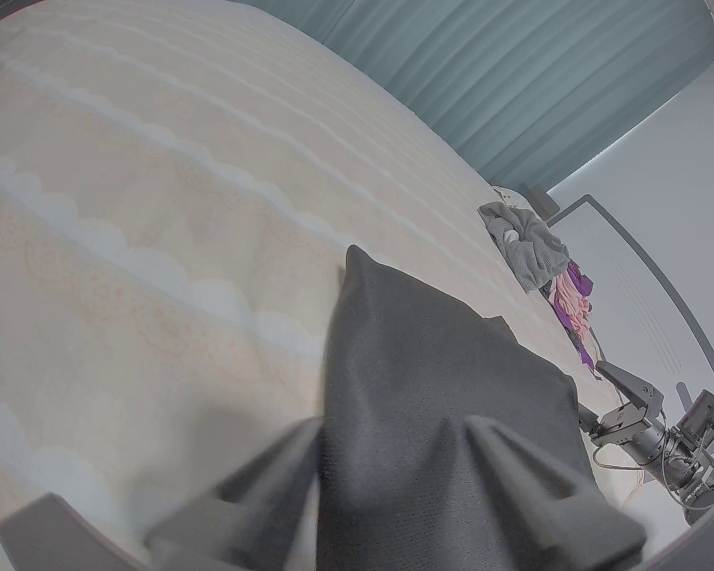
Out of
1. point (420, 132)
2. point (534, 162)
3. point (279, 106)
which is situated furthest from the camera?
point (534, 162)

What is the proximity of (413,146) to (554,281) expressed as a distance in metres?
0.475

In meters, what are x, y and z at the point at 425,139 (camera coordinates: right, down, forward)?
(0.191, -0.437, 0.666)

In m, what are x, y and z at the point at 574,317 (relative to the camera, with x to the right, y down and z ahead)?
(0.570, 0.079, 0.504)

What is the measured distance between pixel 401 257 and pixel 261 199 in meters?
0.108

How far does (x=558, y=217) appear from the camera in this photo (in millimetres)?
1190

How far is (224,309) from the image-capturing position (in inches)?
3.66

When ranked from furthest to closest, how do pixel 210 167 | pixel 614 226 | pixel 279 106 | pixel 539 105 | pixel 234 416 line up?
1. pixel 539 105
2. pixel 614 226
3. pixel 279 106
4. pixel 210 167
5. pixel 234 416

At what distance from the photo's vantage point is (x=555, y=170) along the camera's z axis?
1307mm

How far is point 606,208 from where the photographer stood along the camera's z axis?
0.958 m

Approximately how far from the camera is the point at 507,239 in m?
0.419

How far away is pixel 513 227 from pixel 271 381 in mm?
535

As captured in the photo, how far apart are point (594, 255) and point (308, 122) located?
1.406m

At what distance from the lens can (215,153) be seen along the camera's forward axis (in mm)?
134

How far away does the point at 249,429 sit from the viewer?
0.243ft

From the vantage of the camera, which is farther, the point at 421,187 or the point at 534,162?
the point at 534,162

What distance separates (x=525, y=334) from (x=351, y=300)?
0.285m

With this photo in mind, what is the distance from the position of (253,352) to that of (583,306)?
30.19 inches

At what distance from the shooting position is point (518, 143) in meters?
1.249

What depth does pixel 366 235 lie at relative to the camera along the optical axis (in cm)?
17.9

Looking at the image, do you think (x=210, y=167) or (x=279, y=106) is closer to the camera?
(x=210, y=167)

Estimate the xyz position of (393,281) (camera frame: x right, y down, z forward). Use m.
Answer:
(0.018, -0.002, 0.126)
